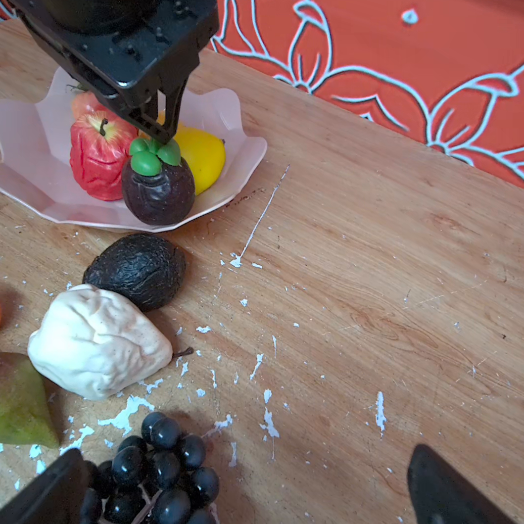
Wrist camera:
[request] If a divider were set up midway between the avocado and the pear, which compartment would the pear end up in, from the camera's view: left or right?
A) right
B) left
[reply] B
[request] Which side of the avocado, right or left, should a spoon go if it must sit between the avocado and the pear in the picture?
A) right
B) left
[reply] B
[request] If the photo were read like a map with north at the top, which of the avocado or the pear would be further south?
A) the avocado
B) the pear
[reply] B
